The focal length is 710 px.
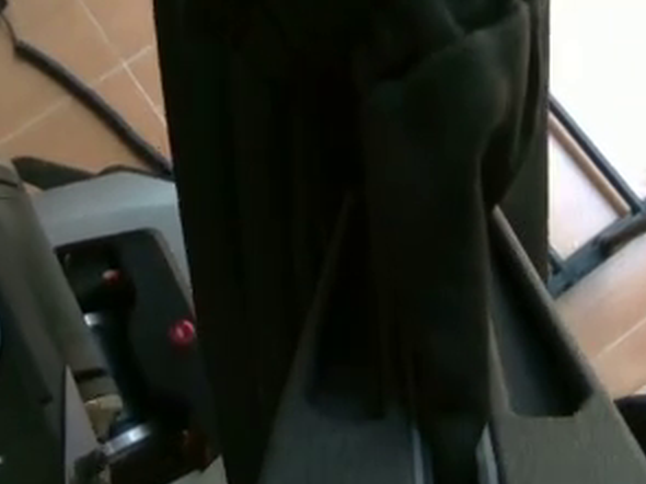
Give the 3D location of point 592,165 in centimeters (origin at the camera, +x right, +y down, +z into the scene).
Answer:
(42.4, -12.1, 108.9)

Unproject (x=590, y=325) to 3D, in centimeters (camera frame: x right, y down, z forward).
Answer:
(40.6, 12.6, 105.4)

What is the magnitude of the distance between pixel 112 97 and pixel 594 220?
780 millimetres

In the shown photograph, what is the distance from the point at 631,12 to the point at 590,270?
1.434 ft

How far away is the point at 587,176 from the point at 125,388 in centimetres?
74.3

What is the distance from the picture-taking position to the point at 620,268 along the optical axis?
106.2 cm

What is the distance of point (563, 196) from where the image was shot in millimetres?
1092

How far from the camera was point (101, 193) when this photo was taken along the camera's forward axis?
0.87 metres

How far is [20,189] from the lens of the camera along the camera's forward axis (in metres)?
0.44

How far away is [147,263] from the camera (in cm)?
85.7

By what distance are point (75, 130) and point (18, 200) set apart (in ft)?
2.46

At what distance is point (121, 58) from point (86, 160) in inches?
6.94

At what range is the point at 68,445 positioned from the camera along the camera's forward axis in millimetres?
315

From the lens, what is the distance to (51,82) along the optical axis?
115.0cm

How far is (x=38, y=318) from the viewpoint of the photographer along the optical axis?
1.132ft

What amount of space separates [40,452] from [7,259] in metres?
0.09

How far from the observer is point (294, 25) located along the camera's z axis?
0.10 metres

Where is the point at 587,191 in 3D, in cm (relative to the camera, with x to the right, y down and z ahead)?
(41.6, -7.9, 108.6)
